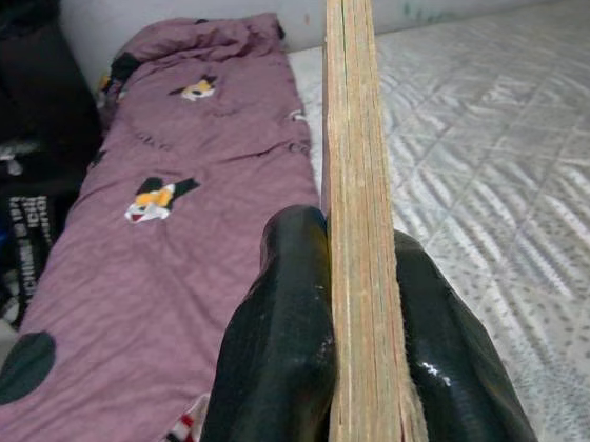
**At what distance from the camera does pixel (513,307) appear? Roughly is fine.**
It's about 0.46 m away.

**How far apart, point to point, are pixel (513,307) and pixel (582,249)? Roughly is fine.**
About 0.13 m apart.

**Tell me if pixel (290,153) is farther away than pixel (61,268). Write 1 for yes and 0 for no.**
1

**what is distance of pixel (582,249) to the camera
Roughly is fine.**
Approximately 0.51 m.

